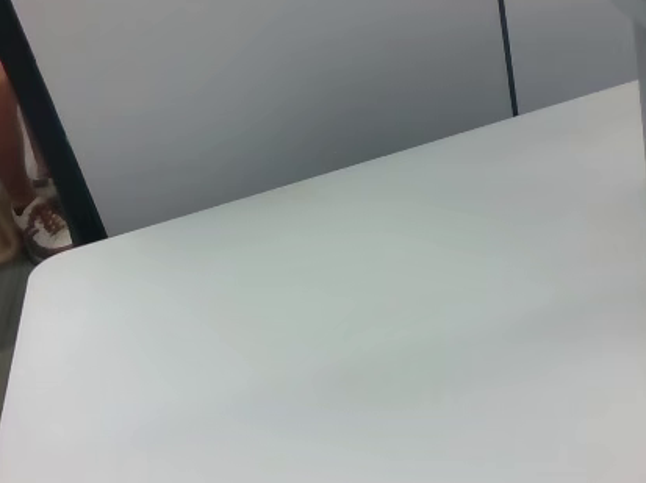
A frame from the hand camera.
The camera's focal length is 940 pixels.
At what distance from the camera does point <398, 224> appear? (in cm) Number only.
65.4

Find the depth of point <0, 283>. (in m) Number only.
2.379

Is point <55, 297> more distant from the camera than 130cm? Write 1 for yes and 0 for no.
0

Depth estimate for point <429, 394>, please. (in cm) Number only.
49.7

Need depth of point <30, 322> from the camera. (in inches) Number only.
25.8

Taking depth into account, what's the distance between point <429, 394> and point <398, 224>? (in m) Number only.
0.182

